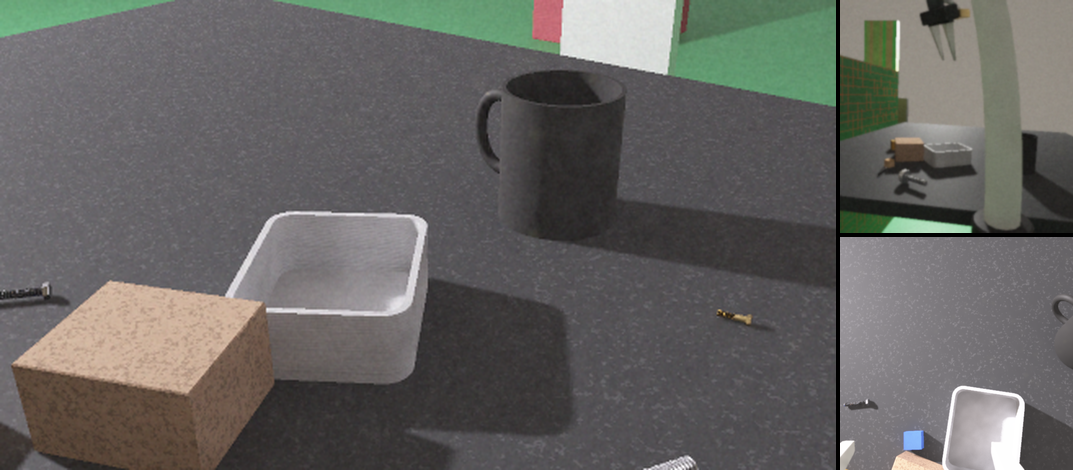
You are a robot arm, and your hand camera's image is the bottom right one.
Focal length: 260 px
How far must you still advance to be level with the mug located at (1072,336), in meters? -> ~0.236 meters
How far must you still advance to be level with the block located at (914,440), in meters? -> ~0.258 meters
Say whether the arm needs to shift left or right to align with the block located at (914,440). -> left
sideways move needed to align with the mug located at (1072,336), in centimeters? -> right: 17.9 centimeters
